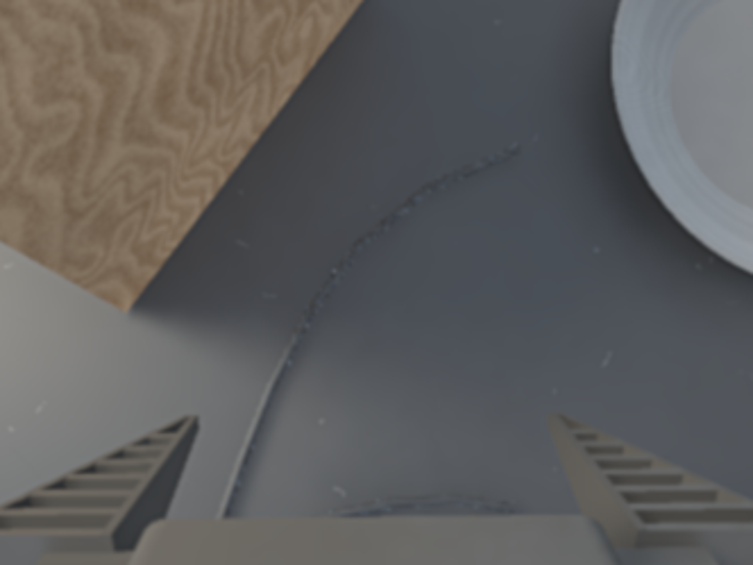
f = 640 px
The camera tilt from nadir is 13°.
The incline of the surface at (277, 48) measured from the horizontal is 90°.
